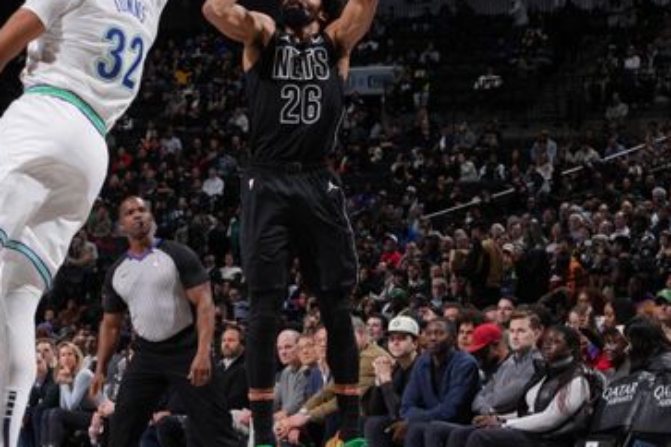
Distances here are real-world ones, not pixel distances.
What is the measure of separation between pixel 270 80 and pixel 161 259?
229cm

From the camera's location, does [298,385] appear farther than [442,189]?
No

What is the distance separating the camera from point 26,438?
51.9 ft

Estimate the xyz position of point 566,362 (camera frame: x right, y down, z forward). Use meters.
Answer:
(1.43, 0.86, 10.69)

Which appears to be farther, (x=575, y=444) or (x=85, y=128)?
(x=575, y=444)

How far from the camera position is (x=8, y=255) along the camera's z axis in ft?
21.0

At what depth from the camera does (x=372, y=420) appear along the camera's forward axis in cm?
1170

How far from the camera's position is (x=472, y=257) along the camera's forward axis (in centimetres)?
1753

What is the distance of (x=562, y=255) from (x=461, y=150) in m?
7.53

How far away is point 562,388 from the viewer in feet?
34.7

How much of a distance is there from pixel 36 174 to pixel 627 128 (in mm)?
21038

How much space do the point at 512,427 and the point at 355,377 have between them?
2476 mm

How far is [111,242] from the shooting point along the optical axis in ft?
77.7

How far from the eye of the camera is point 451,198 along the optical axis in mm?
23236

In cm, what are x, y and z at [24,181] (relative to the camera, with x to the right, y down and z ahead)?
(-114, -15, 617)

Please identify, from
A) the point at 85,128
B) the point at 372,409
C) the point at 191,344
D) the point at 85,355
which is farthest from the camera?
the point at 85,355

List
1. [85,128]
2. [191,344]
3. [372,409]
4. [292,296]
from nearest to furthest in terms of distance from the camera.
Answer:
[85,128]
[191,344]
[372,409]
[292,296]

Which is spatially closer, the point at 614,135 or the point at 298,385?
the point at 298,385

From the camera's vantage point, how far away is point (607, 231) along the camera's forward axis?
18.7 metres

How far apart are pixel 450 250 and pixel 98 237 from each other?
6.71 m

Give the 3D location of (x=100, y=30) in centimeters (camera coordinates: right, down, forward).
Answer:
(-90, -74, 647)

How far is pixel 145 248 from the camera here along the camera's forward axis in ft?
32.9

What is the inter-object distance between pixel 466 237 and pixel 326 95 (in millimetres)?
11327
